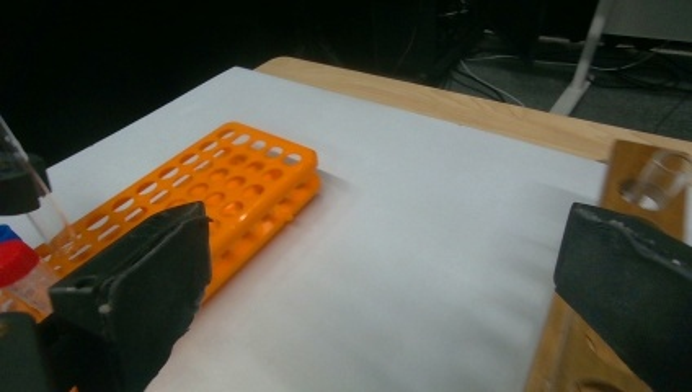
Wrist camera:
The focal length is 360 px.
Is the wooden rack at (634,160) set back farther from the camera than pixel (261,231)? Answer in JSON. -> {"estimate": false}
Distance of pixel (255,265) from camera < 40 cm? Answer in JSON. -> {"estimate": true}
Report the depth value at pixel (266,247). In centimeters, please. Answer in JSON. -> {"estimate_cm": 30.1}
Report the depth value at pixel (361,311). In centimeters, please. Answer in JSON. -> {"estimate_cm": 24.7}
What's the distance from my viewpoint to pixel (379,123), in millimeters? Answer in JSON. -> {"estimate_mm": 412}
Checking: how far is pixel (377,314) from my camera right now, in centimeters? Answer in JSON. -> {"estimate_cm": 24.4}
